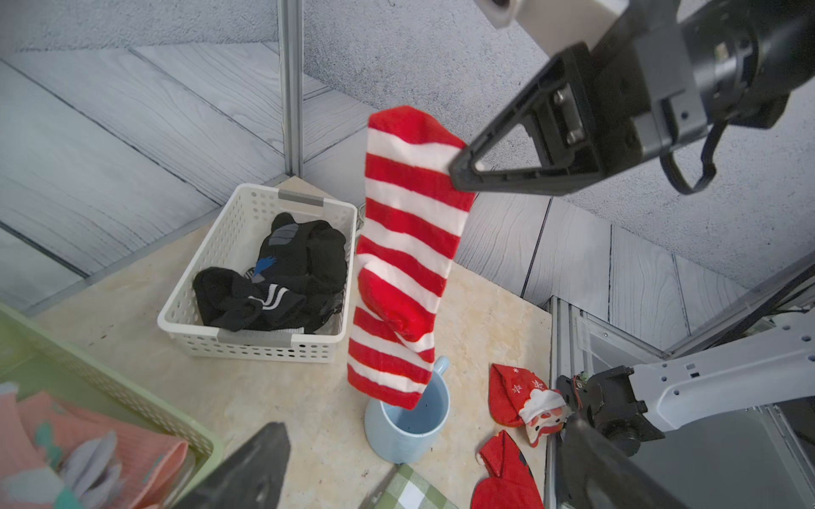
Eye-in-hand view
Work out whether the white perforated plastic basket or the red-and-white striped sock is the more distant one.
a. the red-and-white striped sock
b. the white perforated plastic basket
b
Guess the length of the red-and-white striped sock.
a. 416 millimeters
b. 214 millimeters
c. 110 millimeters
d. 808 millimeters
b
